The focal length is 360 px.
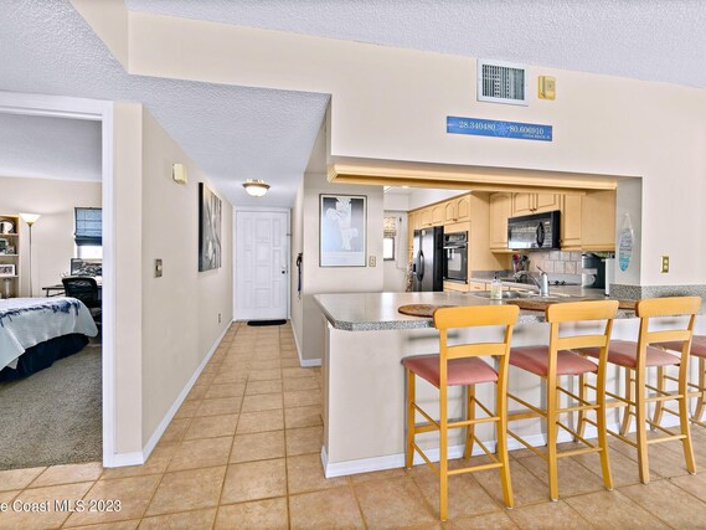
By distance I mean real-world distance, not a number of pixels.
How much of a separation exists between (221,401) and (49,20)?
8.54 ft

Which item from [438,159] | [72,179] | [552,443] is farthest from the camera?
[72,179]

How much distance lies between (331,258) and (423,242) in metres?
2.43

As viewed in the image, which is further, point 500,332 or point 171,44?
point 500,332

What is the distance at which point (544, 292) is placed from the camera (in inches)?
103

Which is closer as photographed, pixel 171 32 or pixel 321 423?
pixel 171 32

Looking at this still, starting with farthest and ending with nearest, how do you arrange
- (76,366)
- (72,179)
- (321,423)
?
(72,179) > (76,366) > (321,423)

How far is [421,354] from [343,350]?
1.59 feet

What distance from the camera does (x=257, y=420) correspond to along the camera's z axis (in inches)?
104

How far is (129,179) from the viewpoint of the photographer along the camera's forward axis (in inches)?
83.3

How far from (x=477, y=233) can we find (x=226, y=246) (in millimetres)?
3636

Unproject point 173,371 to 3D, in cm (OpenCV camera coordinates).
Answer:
(-137, 81, 275)

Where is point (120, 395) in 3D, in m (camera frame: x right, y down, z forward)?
(-1.36, 0.77, 2.13)

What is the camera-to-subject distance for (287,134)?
102 inches

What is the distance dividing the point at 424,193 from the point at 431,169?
12.7 ft

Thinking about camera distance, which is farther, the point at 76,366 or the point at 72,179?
the point at 72,179

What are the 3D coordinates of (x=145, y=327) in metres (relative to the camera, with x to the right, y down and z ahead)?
(-1.27, 0.38, 2.21)

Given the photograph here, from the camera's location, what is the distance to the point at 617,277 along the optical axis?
271 cm

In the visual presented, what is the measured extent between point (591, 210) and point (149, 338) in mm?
3605

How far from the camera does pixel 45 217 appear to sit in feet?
17.8

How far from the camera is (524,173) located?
8.03ft

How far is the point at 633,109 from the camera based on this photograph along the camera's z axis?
96.2 inches

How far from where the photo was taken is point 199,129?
8.32ft
